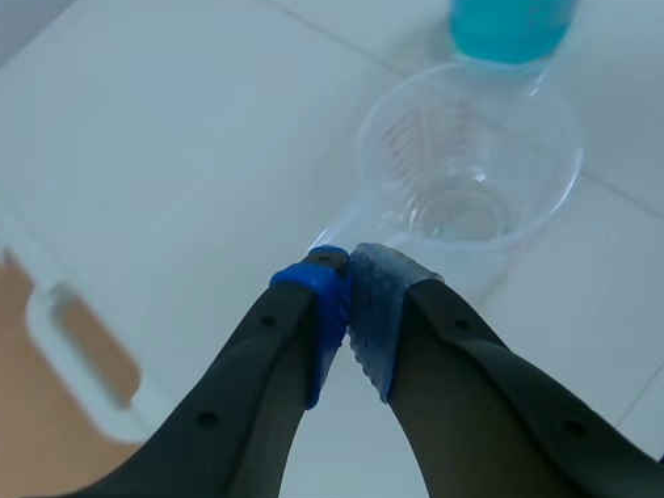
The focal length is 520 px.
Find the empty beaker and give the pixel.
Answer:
(467, 178)

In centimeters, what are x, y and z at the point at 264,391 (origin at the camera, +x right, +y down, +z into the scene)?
(-1.0, 2.1, 7.6)

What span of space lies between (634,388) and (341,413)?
14.1 cm

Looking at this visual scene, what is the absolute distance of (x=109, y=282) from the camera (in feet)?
1.083

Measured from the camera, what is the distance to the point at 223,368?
80mm

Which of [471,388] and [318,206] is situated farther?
[318,206]

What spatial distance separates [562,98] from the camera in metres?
0.321

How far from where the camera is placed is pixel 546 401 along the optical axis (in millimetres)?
72

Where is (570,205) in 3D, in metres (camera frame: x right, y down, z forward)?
(0.132, -0.024, 0.294)

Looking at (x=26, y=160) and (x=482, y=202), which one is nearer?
(x=482, y=202)

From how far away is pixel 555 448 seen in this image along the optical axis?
6.4cm

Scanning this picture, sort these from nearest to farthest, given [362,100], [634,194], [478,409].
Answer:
[478,409] < [634,194] < [362,100]

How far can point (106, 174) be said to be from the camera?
36.8cm

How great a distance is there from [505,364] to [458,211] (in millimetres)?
233

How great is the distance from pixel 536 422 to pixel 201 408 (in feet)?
0.147

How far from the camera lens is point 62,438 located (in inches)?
20.66

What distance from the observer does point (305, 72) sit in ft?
1.213
